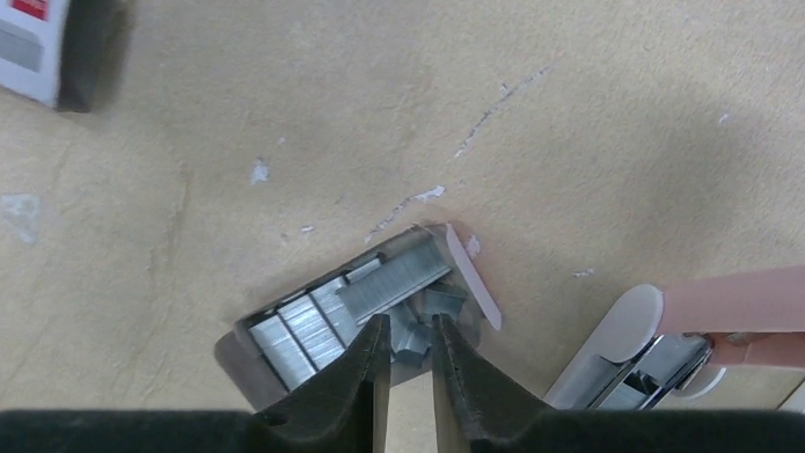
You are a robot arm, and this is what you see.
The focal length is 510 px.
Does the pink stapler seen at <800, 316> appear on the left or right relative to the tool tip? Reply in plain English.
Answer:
That's right.
